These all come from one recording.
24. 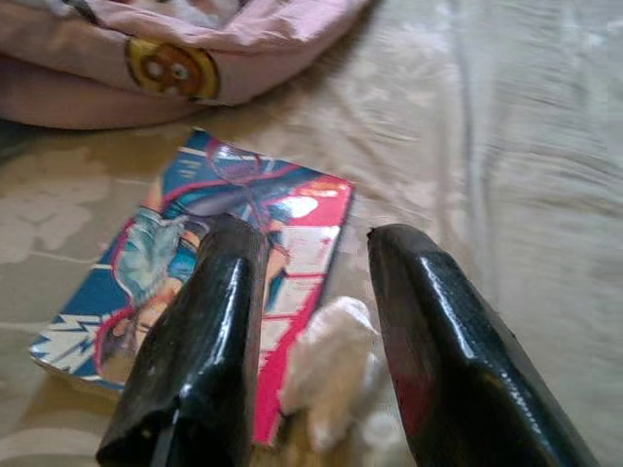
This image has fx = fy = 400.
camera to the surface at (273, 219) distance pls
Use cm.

30.1

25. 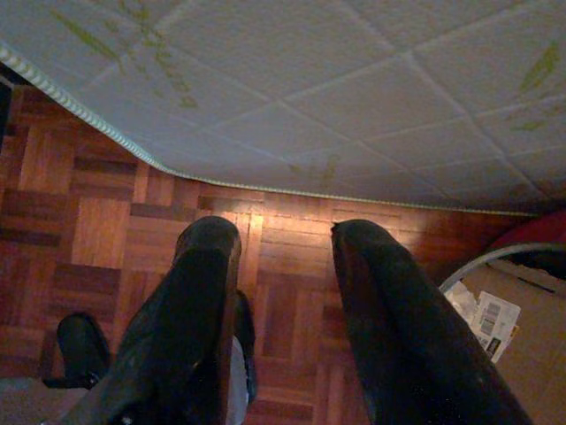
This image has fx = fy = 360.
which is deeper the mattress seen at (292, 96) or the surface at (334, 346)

surface at (334, 346)

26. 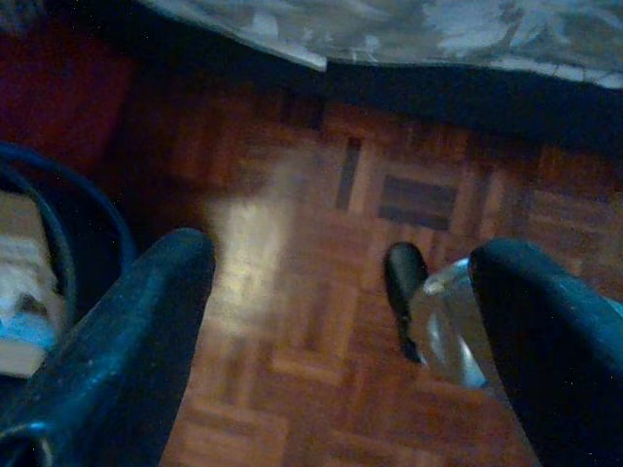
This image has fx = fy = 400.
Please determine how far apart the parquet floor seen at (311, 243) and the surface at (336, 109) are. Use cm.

22.9

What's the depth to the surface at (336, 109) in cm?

65.2

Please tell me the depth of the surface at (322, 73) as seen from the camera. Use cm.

47.2

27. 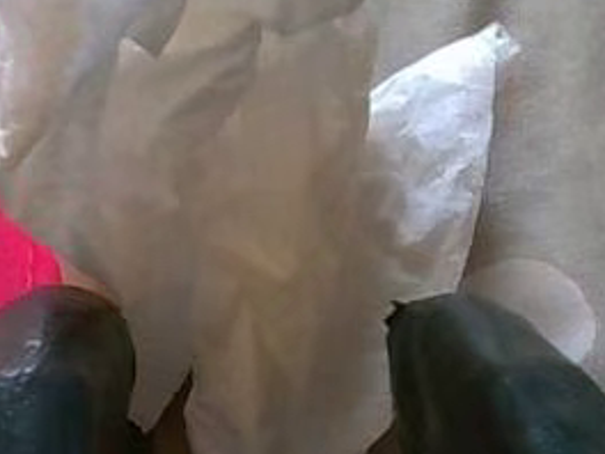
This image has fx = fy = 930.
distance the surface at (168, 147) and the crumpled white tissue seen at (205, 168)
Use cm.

0.5

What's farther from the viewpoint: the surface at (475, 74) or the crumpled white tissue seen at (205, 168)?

surface at (475, 74)

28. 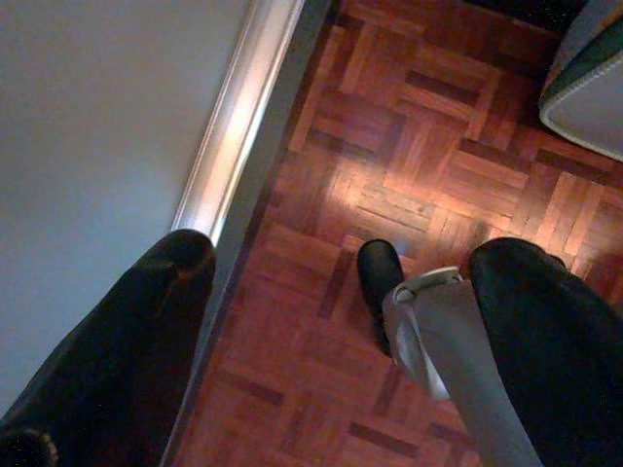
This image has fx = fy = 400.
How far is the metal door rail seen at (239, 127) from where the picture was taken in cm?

54.6

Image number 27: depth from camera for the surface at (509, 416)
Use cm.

7.3

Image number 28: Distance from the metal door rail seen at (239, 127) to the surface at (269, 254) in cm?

21.4

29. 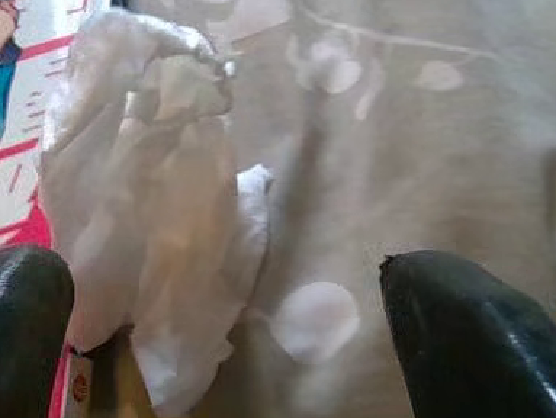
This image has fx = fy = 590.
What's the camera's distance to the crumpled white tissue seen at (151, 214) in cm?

11.7

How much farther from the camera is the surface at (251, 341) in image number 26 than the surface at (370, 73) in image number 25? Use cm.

45.8

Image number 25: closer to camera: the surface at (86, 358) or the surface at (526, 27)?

surface at (526, 27)

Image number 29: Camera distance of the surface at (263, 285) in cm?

14.3

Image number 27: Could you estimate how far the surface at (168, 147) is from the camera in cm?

9.0

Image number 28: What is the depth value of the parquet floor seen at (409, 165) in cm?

64.2

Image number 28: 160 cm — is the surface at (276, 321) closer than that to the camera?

yes

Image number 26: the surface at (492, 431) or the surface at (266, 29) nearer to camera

surface at (266, 29)

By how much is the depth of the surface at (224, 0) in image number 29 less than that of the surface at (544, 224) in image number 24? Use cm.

14.8

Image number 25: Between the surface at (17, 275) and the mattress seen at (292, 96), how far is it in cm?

67.8

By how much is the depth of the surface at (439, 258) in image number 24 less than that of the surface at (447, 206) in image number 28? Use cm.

56.8

